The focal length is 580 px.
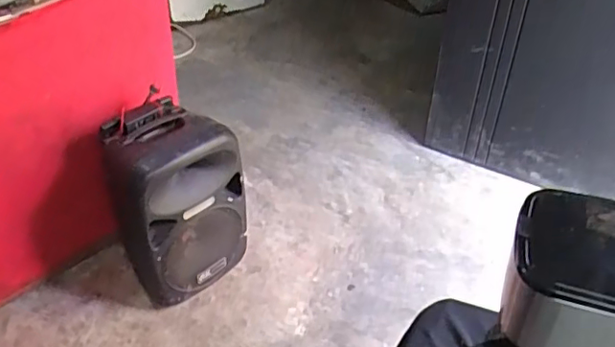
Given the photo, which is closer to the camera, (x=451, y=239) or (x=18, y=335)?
(x=18, y=335)

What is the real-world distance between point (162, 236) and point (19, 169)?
1.173 ft

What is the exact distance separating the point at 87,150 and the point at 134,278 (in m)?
0.396

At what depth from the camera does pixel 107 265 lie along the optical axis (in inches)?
62.17

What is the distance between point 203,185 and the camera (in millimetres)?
1371

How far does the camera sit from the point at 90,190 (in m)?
1.362

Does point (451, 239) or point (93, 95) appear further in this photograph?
point (451, 239)

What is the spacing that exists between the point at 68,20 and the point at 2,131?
0.927 feet

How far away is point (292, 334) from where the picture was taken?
1462 mm

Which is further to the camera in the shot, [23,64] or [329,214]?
[329,214]

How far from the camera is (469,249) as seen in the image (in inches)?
66.72

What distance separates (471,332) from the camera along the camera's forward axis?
71.1 cm

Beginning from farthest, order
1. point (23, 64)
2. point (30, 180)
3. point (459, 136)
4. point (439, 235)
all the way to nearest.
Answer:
1. point (459, 136)
2. point (439, 235)
3. point (30, 180)
4. point (23, 64)

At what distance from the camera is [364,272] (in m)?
1.627

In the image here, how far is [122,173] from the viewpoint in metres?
1.297

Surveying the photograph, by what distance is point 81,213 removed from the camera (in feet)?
4.525

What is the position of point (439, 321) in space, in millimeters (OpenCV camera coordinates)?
(167, 188, 730)

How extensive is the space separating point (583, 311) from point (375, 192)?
1400 mm

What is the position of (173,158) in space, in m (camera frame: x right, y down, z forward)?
(-0.293, -0.033, 1.262)

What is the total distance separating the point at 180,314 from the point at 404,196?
0.820 metres

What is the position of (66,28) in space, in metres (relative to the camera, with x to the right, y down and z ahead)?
(-0.512, -0.308, 1.223)

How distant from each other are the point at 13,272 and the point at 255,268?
601 millimetres

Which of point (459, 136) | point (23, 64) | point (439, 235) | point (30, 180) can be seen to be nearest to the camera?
point (23, 64)
